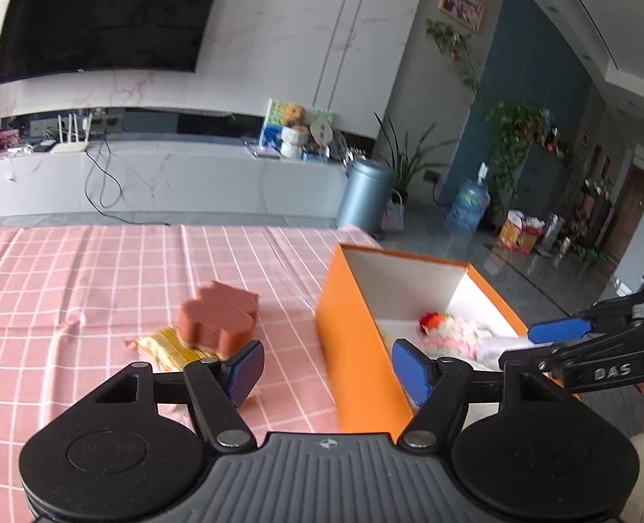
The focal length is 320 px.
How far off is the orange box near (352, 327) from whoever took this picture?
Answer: The orange box near (352, 327) sits about 29.9 centimeters away.
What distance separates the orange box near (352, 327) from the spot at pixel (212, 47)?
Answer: It's about 161.6 centimeters.
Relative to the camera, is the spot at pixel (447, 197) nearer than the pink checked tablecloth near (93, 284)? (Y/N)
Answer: N
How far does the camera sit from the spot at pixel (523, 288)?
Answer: Somewhere near 178.3 centimeters.
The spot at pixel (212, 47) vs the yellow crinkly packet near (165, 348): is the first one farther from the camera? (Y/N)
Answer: Y
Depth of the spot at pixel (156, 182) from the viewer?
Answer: The camera is 133.3 centimeters from the spot at pixel (156, 182).
